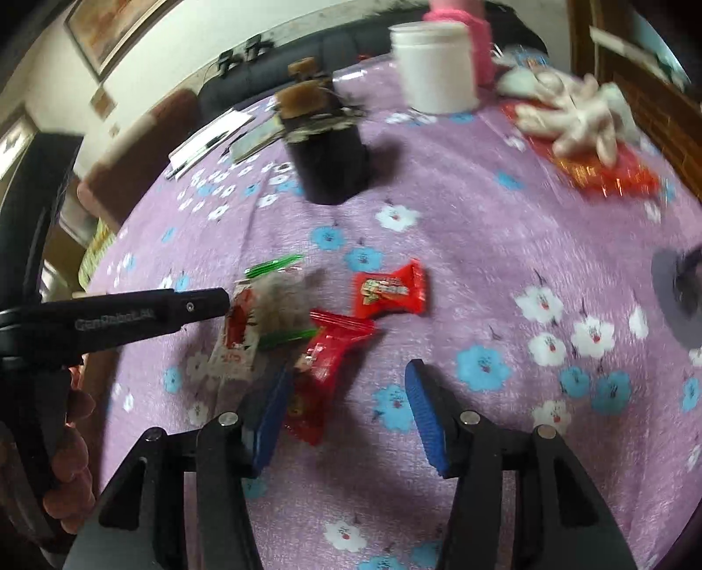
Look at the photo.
[request] What's the length of the vector from pixel [430, 350] to the small red packet near [388, 292]? Answer in cm. If it isn't there, say 'None'.
[reply] 3.7
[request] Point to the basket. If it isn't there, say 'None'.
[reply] None
[request] I'd like to know which is nearer the camera: pixel [425, 378] or the long red packet. If it isn't there, say 'None'.
[reply] pixel [425, 378]
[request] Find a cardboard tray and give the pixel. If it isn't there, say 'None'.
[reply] None
[request] How far into the scene is the purple flowered tablecloth near [460, 246], counting from the camera? Answer in cm. If it isn't there, say 'None'.
[reply] 14.8
